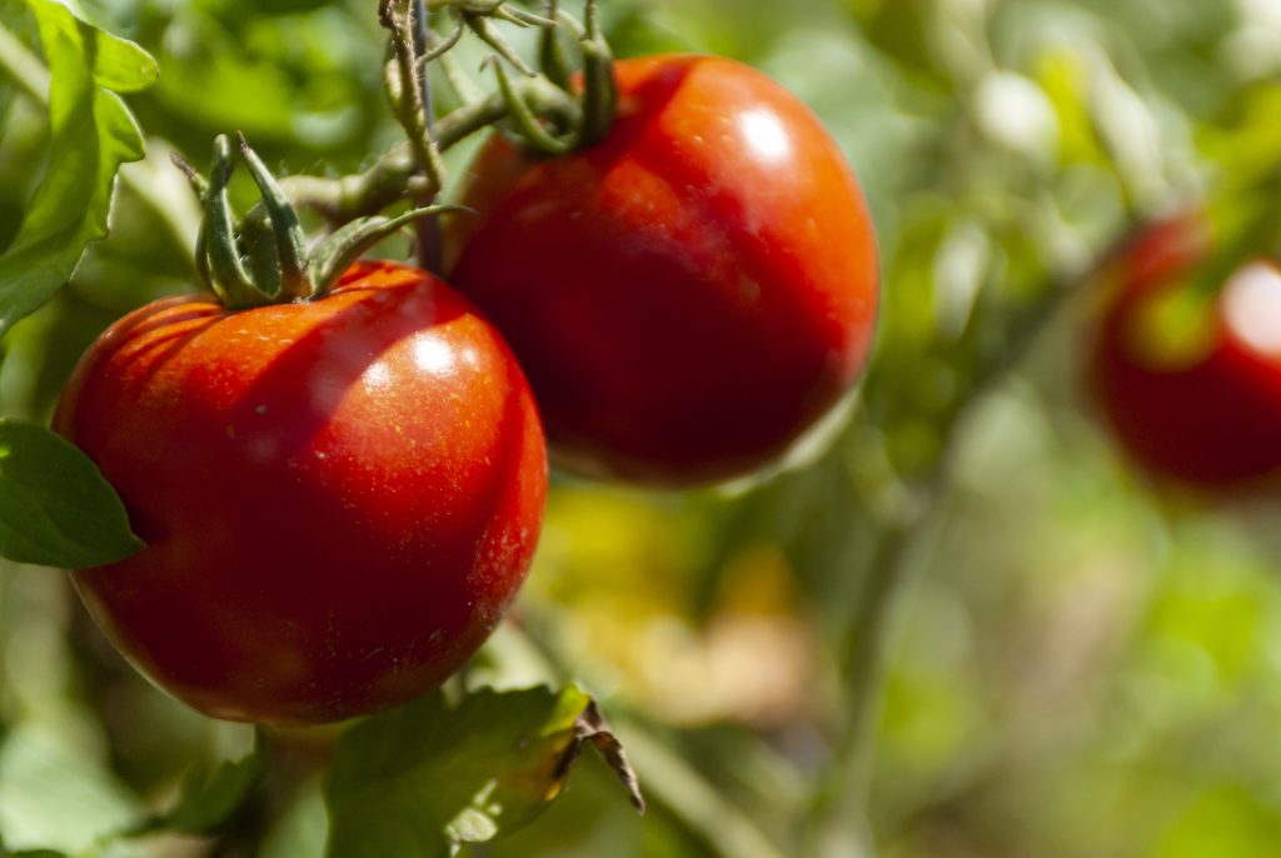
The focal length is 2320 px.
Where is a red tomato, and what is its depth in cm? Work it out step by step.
Pixel: (309, 494)
Edges: (74, 579), (536, 414)
Apparent size = √((536 - 74)² + (579 - 414)²) = 491 px
Real size ≈ 6.8 cm
Depth = focal length × real size / apparent size = 2320 × 6.8 / 491 = 32.1 cm
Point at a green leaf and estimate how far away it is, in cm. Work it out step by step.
Pixel: (214, 793)
Edges: (144, 833), (265, 753)
Apparent size = √((265 - 144)² + (833 - 753)²) = 145 px
Real size ≈ 2.4 cm
Depth = focal length × real size / apparent size = 2320 × 2.4 / 145 = 38.4 cm
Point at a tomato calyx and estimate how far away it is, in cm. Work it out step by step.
Pixel: (273, 237)
Edges: (202, 227), (463, 209)
Apparent size = √((463 - 202)² + (227 - 209)²) = 262 px
Real size ≈ 3.7 cm
Depth = focal length × real size / apparent size = 2320 × 3.7 / 262 = 32.8 cm
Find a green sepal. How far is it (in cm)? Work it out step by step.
Pixel: (225, 237)
Edges: (214, 139), (237, 309)
Apparent size = √((237 - 214)² + (309 - 139)²) = 172 px
Real size ≈ 2.4 cm
Depth = focal length × real size / apparent size = 2320 × 2.4 / 172 = 32.4 cm
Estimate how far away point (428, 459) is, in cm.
32.2
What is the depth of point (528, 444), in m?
0.337
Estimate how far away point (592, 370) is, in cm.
36.3
